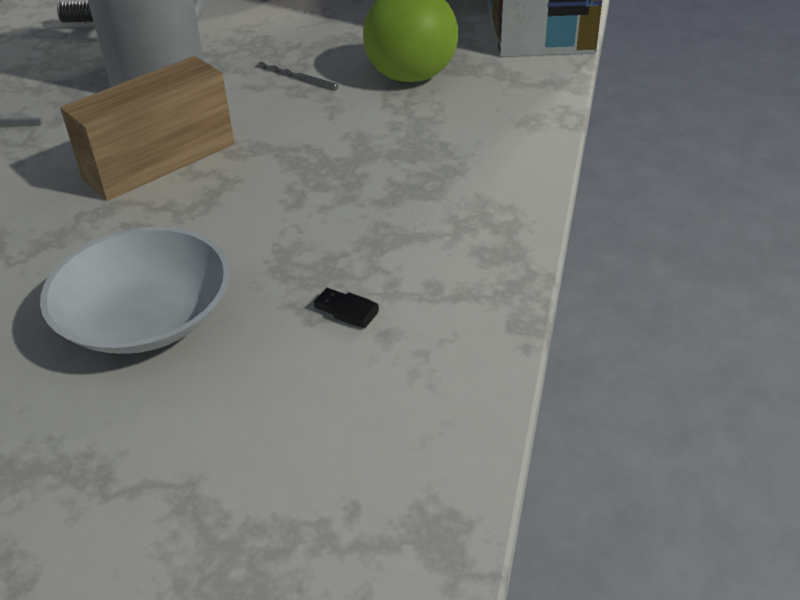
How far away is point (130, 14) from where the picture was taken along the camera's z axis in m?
0.564

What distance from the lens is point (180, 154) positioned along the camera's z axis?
0.538 meters

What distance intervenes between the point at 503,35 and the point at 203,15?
0.789 feet

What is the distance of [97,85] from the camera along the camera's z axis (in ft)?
2.047

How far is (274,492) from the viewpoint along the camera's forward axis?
36.3 centimetres

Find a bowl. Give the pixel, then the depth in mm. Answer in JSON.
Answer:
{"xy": [135, 289], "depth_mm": 453}

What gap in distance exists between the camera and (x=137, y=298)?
44.8 centimetres

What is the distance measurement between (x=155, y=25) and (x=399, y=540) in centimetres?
38.1

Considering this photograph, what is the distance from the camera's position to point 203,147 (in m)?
0.547

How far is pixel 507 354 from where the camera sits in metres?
0.417

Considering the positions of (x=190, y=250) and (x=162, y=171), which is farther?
(x=162, y=171)

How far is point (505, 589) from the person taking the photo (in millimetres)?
335

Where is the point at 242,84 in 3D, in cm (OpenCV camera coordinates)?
(-10.8, -14.7, 61.9)

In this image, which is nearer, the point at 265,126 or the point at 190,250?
the point at 190,250

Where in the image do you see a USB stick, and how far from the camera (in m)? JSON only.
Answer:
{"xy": [347, 307], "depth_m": 0.434}

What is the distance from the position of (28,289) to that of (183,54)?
0.690ft

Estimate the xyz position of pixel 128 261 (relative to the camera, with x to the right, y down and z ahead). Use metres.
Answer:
(-0.138, -0.020, 0.460)

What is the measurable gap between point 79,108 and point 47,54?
19.3 centimetres

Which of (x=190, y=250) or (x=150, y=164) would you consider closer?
(x=190, y=250)
